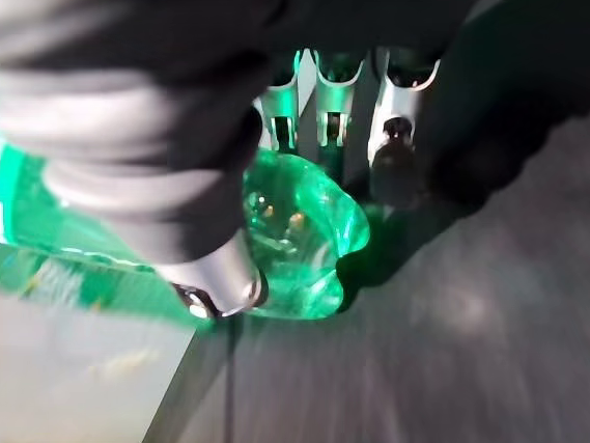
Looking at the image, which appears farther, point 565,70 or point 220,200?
point 565,70

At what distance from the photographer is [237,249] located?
0.09 metres

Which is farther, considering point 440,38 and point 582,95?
point 582,95

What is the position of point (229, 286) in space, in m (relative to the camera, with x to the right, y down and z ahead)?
(-0.019, 0.019, 0.095)

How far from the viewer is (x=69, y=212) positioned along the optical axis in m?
0.13

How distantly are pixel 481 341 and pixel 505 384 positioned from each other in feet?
0.04

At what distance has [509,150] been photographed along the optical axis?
0.391 feet

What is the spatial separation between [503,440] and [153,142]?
11.4 cm

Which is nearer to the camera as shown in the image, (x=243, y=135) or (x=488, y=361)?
(x=243, y=135)

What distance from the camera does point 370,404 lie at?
0.433 ft

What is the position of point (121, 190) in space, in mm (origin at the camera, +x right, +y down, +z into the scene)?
(-33, -6, 62)

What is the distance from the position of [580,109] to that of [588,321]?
64 millimetres

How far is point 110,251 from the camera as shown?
0.14 metres

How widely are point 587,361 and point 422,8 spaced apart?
90 mm

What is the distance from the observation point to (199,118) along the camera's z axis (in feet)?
0.18

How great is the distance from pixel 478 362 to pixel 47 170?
125 millimetres

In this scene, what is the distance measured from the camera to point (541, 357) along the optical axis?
89mm

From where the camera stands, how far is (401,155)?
4.53 inches

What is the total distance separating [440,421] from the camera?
0.348 ft

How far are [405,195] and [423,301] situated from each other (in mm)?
42

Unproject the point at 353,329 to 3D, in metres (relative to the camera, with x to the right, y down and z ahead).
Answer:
(0.027, 0.050, 0.152)
